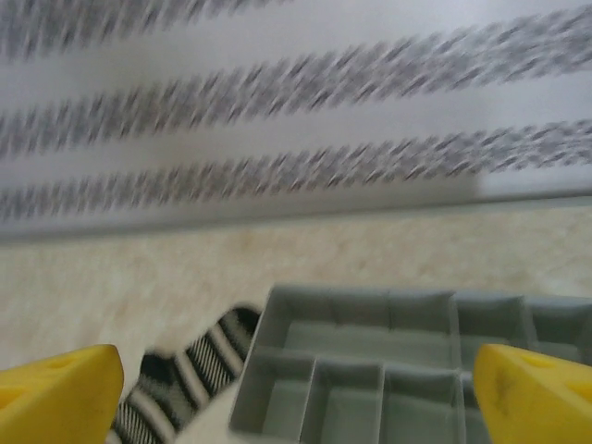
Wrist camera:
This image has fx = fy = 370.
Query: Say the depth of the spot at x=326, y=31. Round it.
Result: approx. 41 cm
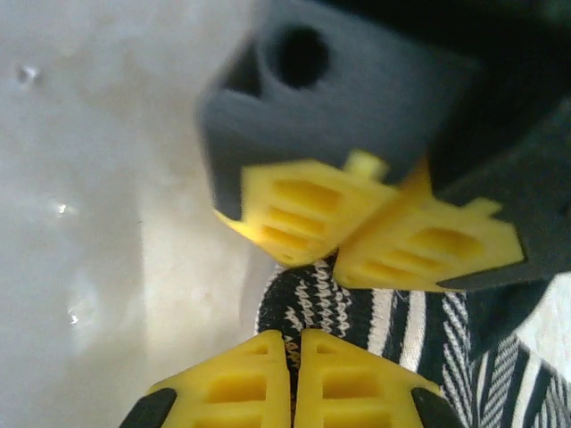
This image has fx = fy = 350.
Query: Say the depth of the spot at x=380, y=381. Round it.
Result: approx. 7 cm
